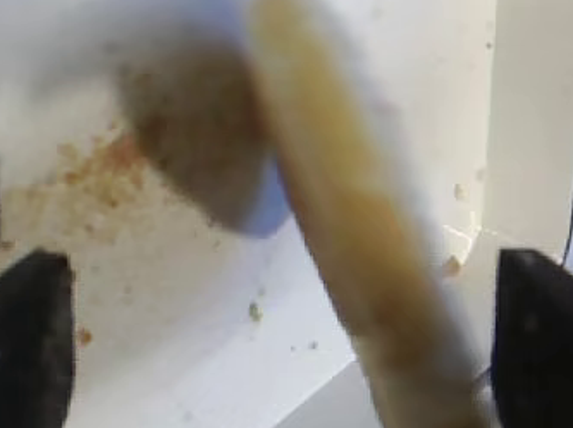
1. Does the surface at (54, 334) or the surface at (372, 57) sit farther from the camera?
the surface at (372, 57)
2. Does the surface at (226, 423) or the surface at (534, 420) sit farther from the camera?
the surface at (226, 423)
3. depth from camera for the surface at (301, 348)
(Unit: centimeters)
roughly 21.8 centimetres
4. Find the distance between the surface at (474, 134) and the camera. (Unit: centimeters)
roughly 23.6 centimetres
5. what is distance of the surface at (549, 7) to the camera
(Unit: centimeters)
roughly 21.1 centimetres
6. What's the distance between the surface at (54, 334) and the surface at (549, 7), in centimeters?
roughly 15.4 centimetres
7. If you stretched a string from the surface at (372, 57) straight to the surface at (474, 134), how long would it be, in centimeters?
roughly 5.9 centimetres
